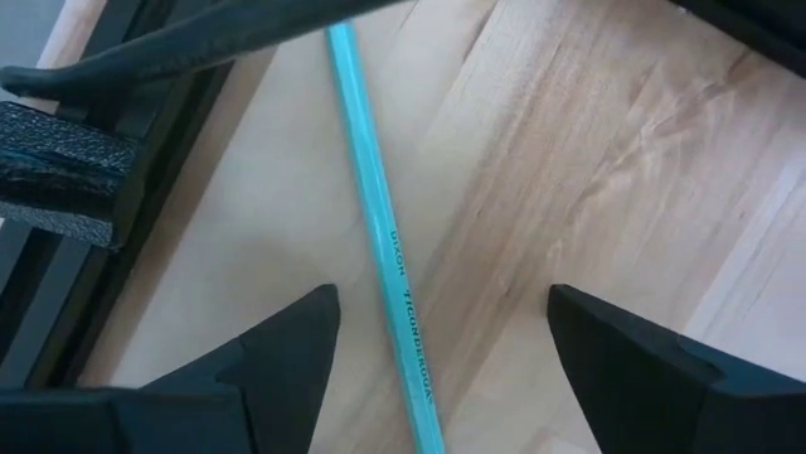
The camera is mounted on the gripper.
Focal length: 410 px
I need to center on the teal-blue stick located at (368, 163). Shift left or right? Left.
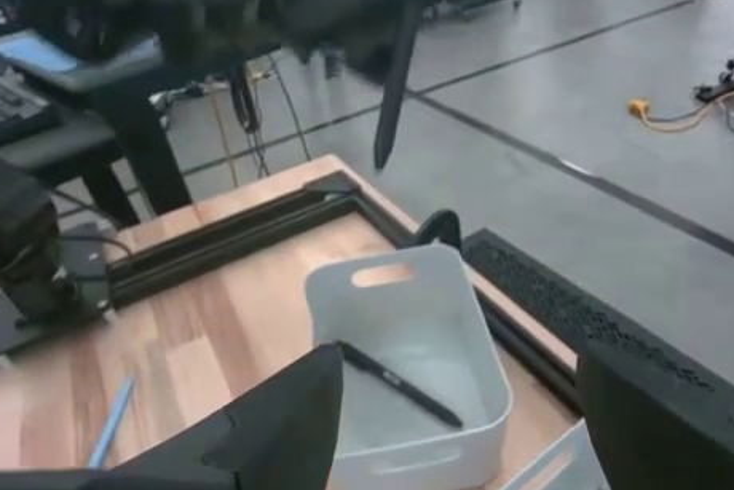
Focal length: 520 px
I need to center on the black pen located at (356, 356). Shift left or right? Left.
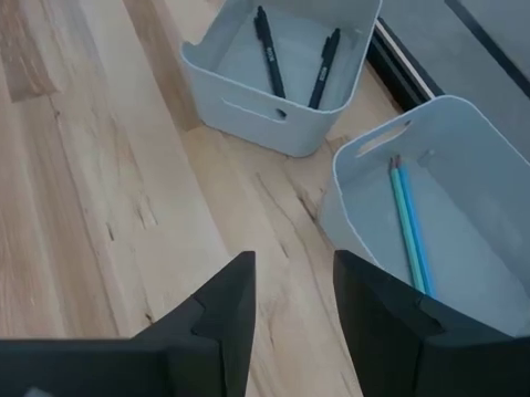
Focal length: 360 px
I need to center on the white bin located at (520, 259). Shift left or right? Right.
